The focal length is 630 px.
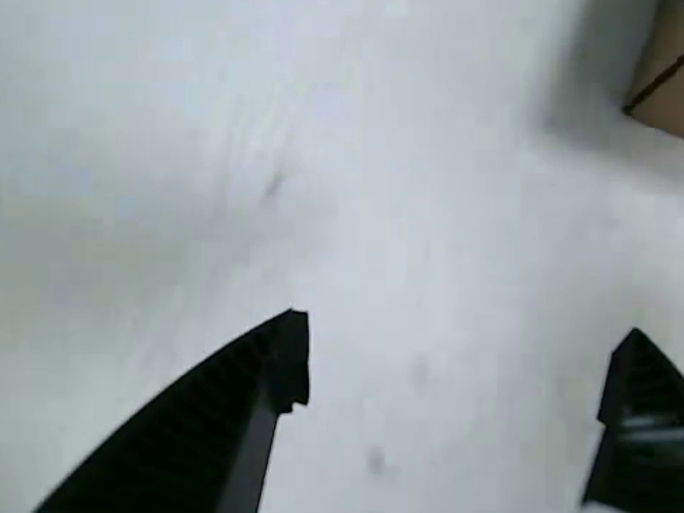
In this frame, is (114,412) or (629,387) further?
(114,412)

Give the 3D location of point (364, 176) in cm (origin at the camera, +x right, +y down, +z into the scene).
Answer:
(0.8, -3.0, 23.7)

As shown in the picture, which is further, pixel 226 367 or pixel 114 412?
pixel 114 412

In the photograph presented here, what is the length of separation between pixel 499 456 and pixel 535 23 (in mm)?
174

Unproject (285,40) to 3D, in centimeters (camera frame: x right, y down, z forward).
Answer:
(-2.2, -8.6, 25.1)

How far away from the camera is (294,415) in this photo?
0.699 feet

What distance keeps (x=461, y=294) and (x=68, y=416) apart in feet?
0.46

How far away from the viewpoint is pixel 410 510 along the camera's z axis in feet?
0.68

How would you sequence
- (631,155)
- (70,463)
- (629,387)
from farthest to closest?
(631,155) → (70,463) → (629,387)

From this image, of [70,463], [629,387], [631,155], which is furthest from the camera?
[631,155]

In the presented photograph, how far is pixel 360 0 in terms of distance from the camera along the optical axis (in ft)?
0.85

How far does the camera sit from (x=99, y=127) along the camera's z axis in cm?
23.4

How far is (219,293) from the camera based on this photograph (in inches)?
8.72

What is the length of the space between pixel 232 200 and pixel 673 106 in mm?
169

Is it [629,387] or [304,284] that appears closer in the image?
[629,387]

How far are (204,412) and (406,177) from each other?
0.505ft

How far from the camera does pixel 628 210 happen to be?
242 millimetres

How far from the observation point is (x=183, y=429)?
9.8 centimetres

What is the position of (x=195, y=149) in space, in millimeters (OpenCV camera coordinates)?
(-54, -40, 235)

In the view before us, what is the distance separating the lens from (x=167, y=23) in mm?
248

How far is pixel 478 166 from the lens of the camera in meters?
0.24

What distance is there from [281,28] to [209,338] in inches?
4.95

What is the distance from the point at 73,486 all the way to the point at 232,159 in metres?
0.16
